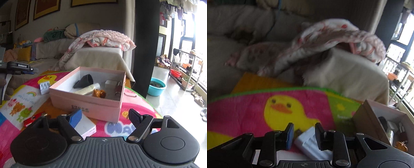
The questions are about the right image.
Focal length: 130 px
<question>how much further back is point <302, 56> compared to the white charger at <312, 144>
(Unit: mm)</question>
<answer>about 214 mm</answer>
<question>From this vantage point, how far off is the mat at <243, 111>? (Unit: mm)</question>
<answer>about 211 mm</answer>
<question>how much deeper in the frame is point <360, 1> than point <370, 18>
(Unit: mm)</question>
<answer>about 105 mm</answer>
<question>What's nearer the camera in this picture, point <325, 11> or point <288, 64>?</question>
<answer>point <288, 64></answer>
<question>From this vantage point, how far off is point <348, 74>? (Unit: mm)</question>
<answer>about 402 mm</answer>
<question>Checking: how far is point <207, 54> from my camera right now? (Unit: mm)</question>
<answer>about 474 mm</answer>
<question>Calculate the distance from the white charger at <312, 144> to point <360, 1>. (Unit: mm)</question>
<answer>about 952 mm</answer>
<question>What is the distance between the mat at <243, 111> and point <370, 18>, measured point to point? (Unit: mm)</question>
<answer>about 779 mm</answer>
